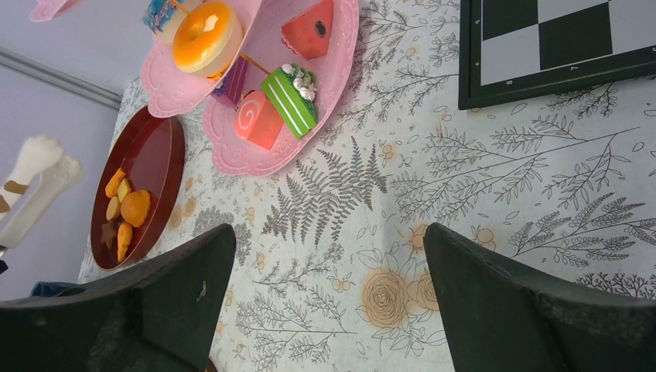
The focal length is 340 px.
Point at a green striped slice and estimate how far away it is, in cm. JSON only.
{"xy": [290, 96], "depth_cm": 34.0}
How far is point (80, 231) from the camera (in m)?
0.754
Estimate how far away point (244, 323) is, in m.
0.349
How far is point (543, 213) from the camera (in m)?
0.208
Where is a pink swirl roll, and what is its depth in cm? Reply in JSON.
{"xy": [258, 118], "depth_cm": 36.5}
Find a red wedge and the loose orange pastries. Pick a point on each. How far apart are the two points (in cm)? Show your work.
Red wedge: pixel (311, 29), depth ~ 35.4 cm
Loose orange pastries: pixel (135, 208), depth ~ 54.9 cm
Difference in the image plane ~ 36.2 cm
Depth difference = 54.9 - 35.4 = 19.5 cm
Total distance = sqrt(difference in the image plane**2 + depth difference**2) = sqrt(36.2**2 + 19.5**2) = 41.1 cm
